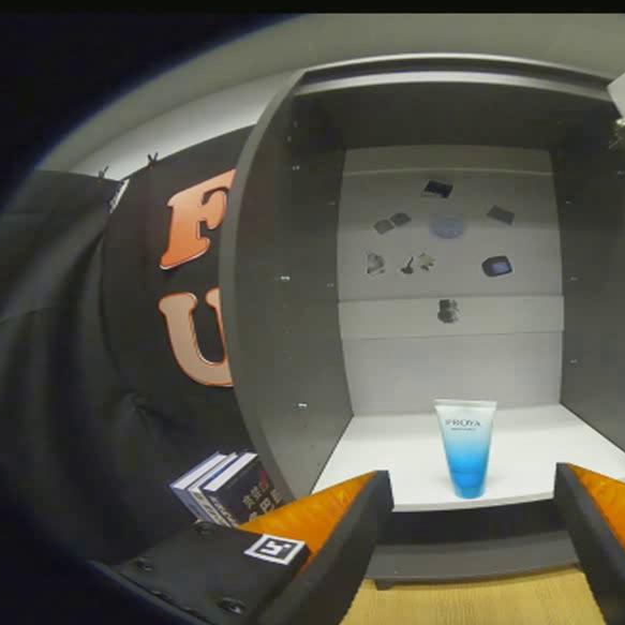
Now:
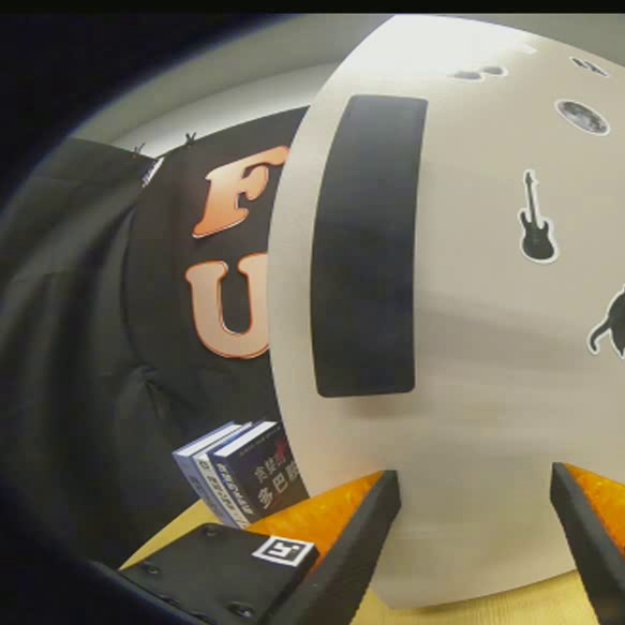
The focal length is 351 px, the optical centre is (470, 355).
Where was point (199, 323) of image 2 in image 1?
[178, 353]
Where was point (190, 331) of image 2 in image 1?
[171, 360]
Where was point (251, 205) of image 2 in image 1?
[212, 234]
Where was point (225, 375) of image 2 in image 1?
[208, 402]
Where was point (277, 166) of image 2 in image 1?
[228, 192]
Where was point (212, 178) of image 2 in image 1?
[174, 204]
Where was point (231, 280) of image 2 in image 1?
[201, 312]
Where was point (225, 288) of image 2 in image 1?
[197, 320]
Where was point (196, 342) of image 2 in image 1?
[178, 370]
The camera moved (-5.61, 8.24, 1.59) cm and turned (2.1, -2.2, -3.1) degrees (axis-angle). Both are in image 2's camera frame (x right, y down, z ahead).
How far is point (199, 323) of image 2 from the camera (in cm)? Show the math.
Match in image 1: (178, 353)
Lens distortion: too large to triangulate
Depth: about 78.2 cm
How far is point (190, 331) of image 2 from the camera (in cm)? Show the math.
Match in image 1: (171, 360)
Lens distortion: too large to triangulate
Depth: about 78.6 cm
